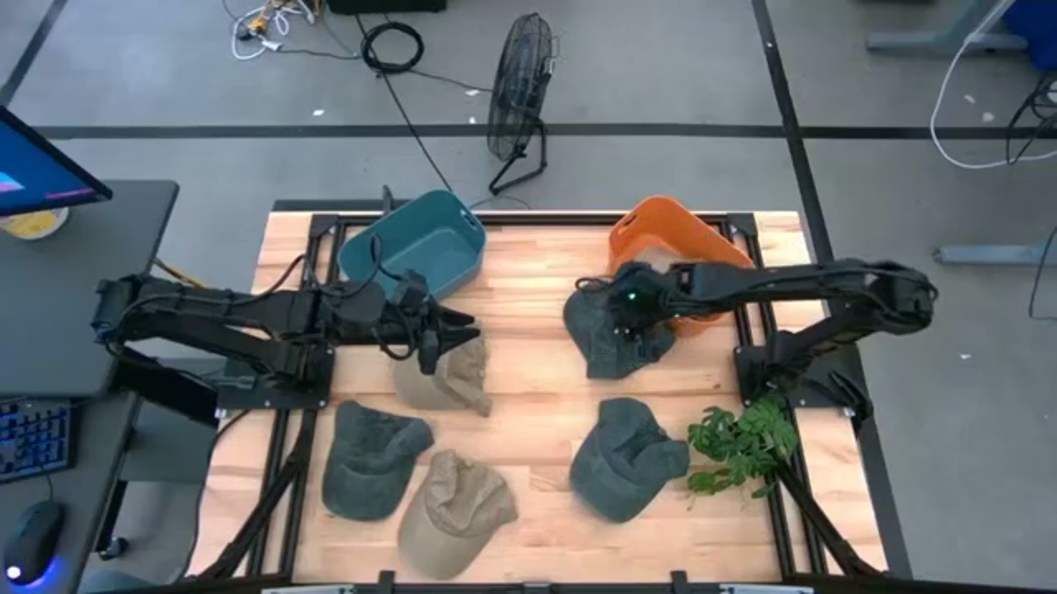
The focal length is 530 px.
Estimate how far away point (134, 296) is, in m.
0.725
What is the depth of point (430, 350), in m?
0.705
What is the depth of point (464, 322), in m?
0.833
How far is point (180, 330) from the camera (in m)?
0.777
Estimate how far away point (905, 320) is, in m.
0.665
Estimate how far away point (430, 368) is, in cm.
72.0
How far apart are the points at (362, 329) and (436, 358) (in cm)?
10.6
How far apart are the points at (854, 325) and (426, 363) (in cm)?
60.7
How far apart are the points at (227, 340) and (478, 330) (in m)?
0.404
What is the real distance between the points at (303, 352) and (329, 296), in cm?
32.4
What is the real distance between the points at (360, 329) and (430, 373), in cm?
11.1
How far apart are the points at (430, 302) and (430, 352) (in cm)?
13.6
